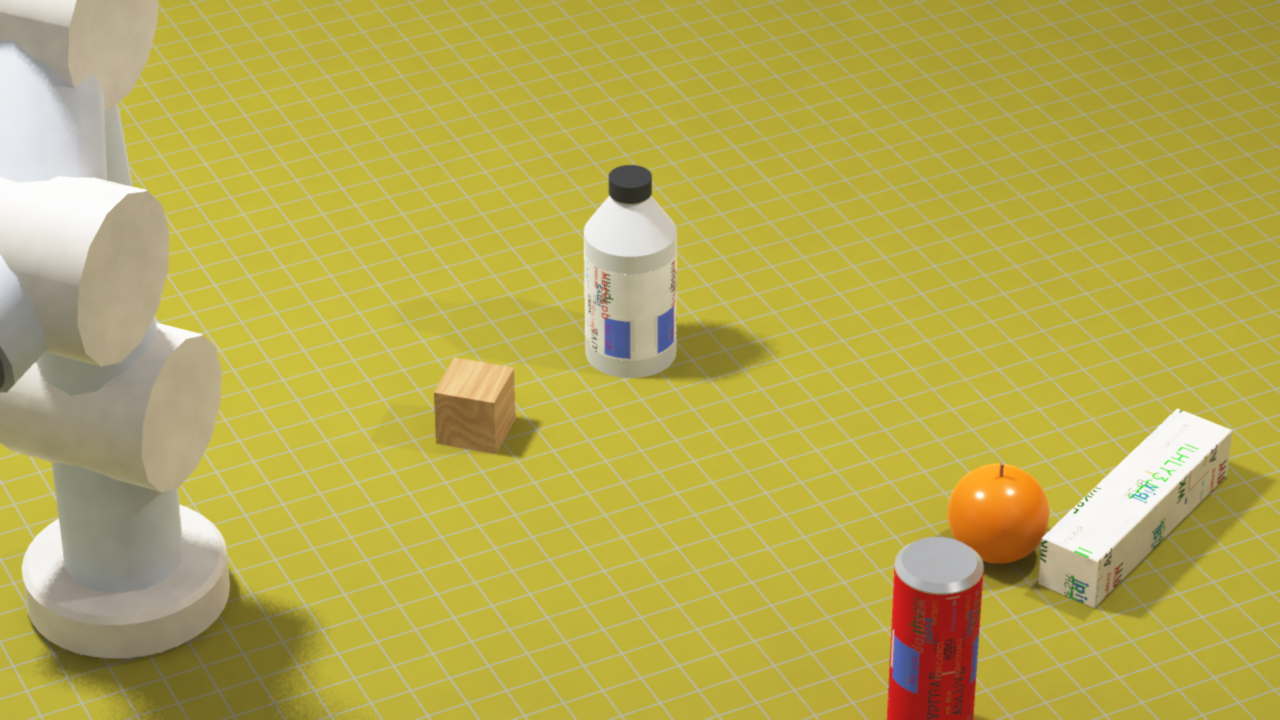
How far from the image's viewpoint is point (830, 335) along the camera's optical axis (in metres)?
2.527

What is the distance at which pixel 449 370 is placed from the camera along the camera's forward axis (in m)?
2.417

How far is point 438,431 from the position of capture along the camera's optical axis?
2.414m

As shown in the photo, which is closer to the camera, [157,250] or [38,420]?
[157,250]

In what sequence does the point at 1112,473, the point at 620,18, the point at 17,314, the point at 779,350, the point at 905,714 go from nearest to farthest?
the point at 17,314 < the point at 905,714 < the point at 1112,473 < the point at 779,350 < the point at 620,18

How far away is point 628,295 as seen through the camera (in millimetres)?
2444

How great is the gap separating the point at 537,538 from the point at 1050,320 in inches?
17.49

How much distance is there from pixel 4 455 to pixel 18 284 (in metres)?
0.525

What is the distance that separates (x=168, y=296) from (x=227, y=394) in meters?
0.135

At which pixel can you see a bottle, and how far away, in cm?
(630, 279), 243.6 cm

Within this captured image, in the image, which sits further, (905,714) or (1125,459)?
(1125,459)

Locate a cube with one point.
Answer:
[474, 405]

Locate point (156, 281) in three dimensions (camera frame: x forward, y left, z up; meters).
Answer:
(1.976, 0.271, 0.044)

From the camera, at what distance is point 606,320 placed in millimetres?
2462

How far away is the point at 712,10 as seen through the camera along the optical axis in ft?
9.564

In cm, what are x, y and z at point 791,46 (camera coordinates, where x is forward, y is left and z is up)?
(286.6, -12.3, 25.5)

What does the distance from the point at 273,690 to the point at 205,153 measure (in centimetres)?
64.9

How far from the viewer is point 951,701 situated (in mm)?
2129

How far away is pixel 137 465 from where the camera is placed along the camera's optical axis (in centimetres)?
214.3
